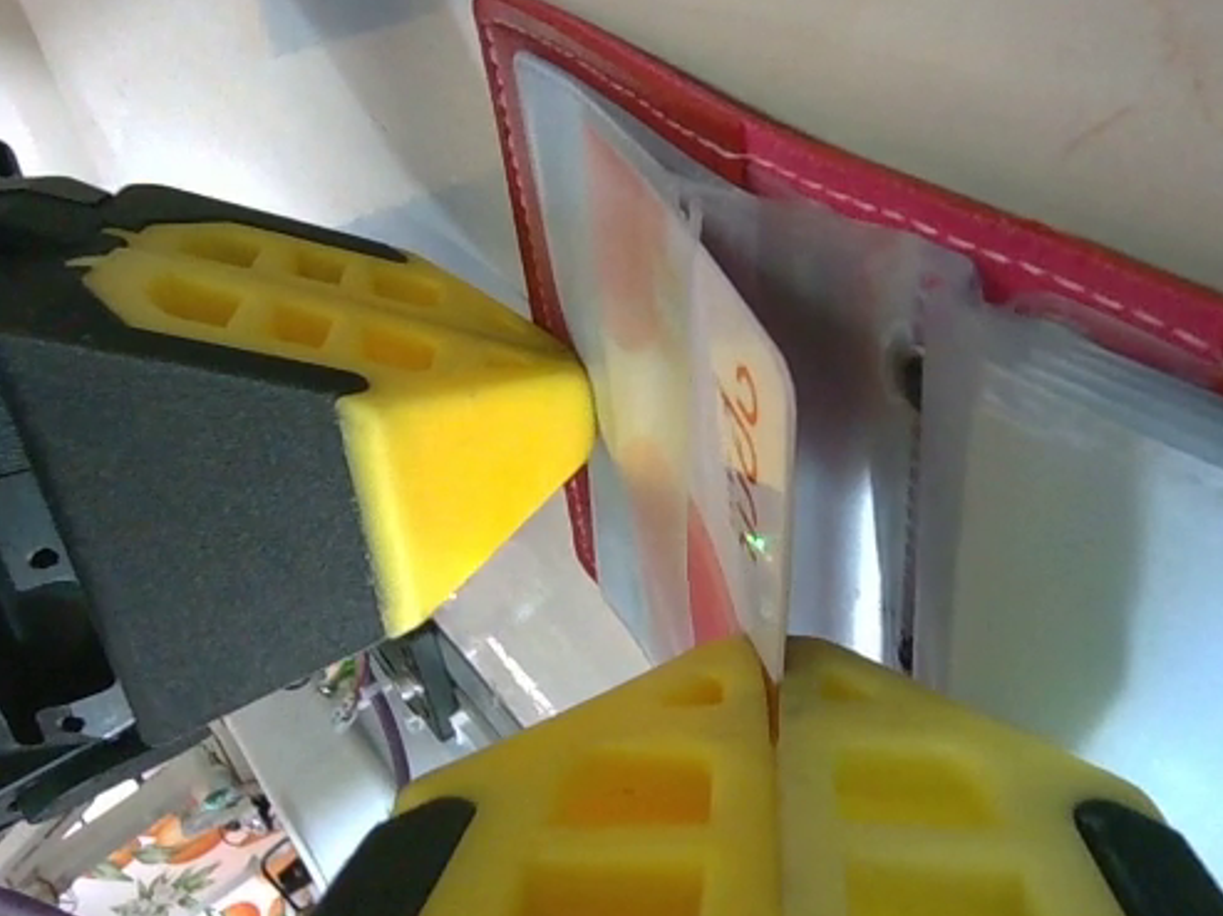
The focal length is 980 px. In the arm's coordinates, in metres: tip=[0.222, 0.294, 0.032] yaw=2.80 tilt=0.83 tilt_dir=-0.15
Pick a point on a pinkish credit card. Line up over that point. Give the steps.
Pinkish credit card: pixel (723, 413)
Where the gripper would land: (896, 595)
Offset right in the image ~ -0.015 m
Offset up in the image ~ 0.022 m
Image right, in the arm's axes = (cos(yaw), sin(yaw)) = (cos(2.80), sin(2.80)) = (-0.942, 0.335)
Image up, in the arm's axes = (-sin(yaw), cos(yaw)) = (-0.335, -0.942)
Move = offset right * image right + offset up * image up = -0.015 * (-0.942, 0.335) + 0.022 * (-0.335, -0.942) = (0.007, -0.026) m
New position = tip + move = (0.222, 0.294) + (0.007, -0.026) = (0.229, 0.268) m
Length of the move = sqrt(0.007**2 + (-0.026)**2) = 0.027 m
Already lined up (within 0.02 m)? 0.027 >= 0.02, so no
